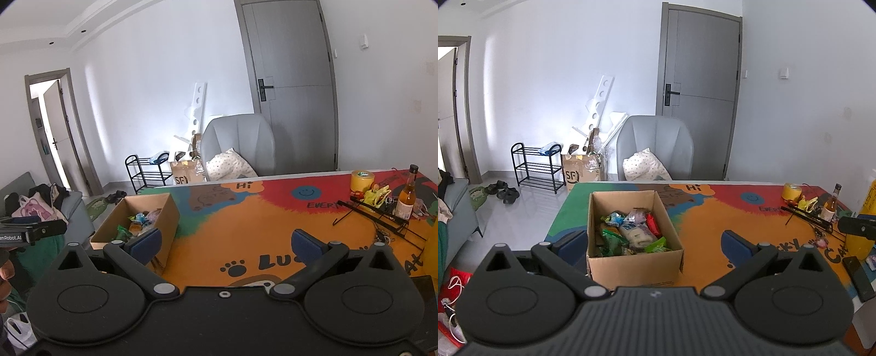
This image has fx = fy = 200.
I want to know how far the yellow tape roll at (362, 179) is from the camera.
About 0.50 metres.
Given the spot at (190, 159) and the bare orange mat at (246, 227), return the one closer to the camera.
The bare orange mat at (246, 227).
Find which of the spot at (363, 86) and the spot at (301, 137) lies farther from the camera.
The spot at (301, 137).
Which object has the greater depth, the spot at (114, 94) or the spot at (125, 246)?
The spot at (114, 94).
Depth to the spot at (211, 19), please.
About 1.63 metres.
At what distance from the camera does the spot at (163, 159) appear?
About 2.15 metres.
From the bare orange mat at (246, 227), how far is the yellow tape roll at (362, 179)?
About 0.37 metres.
